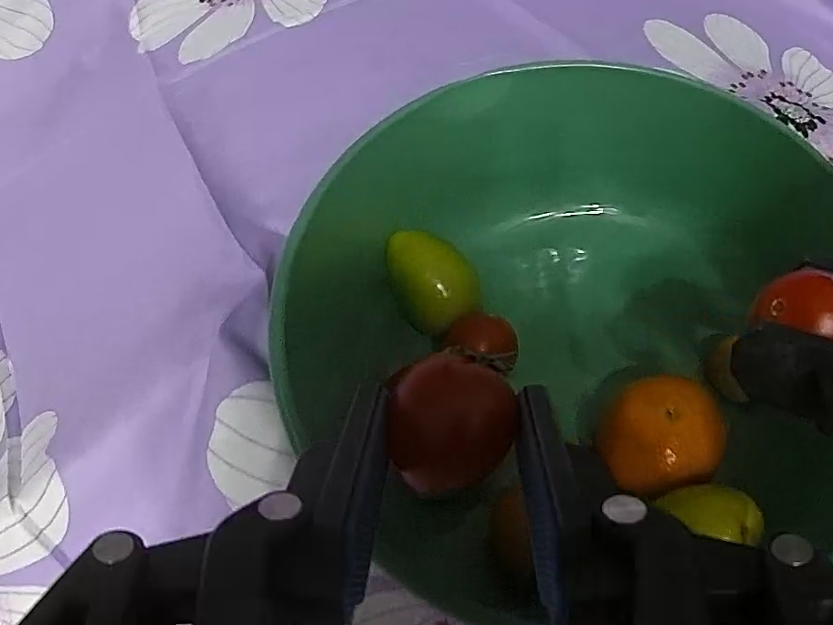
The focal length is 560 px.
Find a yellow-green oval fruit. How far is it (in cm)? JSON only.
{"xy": [435, 284], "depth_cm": 21.3}
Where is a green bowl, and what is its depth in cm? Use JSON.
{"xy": [622, 210], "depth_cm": 24.8}
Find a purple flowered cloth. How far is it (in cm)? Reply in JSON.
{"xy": [28, 156], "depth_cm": 31.6}
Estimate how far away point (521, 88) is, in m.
0.216
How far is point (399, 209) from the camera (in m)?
0.216
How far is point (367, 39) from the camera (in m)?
0.360
